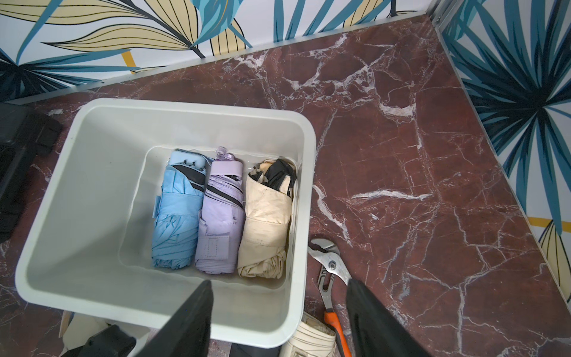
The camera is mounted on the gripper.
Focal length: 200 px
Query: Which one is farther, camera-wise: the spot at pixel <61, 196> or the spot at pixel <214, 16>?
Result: The spot at pixel <214, 16>.
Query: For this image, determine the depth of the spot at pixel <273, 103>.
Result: Roughly 39.8 cm.
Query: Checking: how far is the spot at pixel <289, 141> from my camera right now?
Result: Roughly 26.7 cm.
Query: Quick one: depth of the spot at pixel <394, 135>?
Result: Roughly 36.4 cm.
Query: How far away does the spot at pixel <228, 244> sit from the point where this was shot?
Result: Roughly 28.9 cm.
